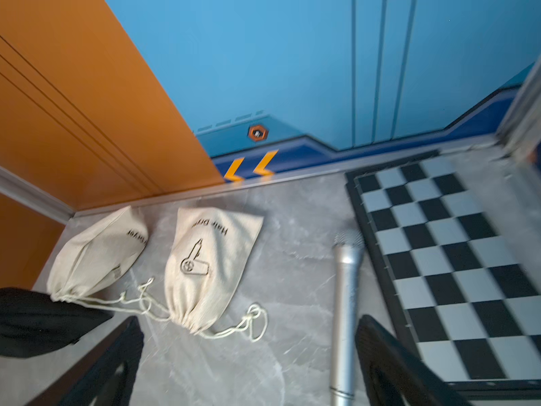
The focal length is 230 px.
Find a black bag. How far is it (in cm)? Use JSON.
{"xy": [10, 323], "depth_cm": 38.9}
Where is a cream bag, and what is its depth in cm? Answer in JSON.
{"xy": [96, 257], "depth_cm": 45.5}
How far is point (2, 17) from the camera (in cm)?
34.5
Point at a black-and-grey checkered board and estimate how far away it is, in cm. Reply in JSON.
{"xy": [486, 330], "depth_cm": 26.3}
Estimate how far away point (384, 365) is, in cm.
7.9
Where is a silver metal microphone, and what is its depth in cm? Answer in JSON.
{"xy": [349, 243], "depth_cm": 35.9}
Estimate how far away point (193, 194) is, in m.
0.623
